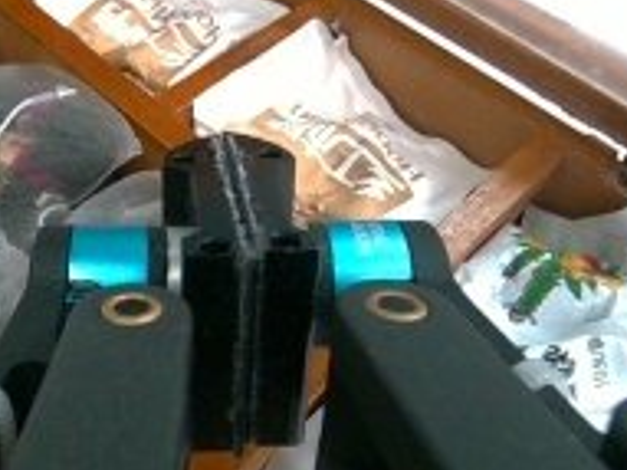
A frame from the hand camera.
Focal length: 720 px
If I'm looking through this camera, how far away is the point at <142, 195>?
Options: 28.3 centimetres | 14.2 centimetres
14.2 centimetres
What depth does the camera see the point at <553, 251> at?
Options: 31.5 centimetres | 64.7 centimetres | 15.4 centimetres | 132.7 centimetres
15.4 centimetres
Range to the point at <339, 330>?
Options: 0.8 centimetres | 1.6 centimetres | 3.6 centimetres | 7.7 centimetres
7.7 centimetres
Of the point at <477, 343> and the point at <257, 123>, which has the smaller depth?
Options: the point at <257, 123> | the point at <477, 343>
the point at <477, 343>
Could you estimate how far the point at <132, 290> is from the camera?
Options: 16.3 centimetres | 7.6 centimetres | 34.8 centimetres
7.6 centimetres
What's the z-distance of the point at <155, 307> from the camera?
Options: 30.1 centimetres | 7.5 centimetres | 15.0 centimetres | 60.5 centimetres
7.5 centimetres
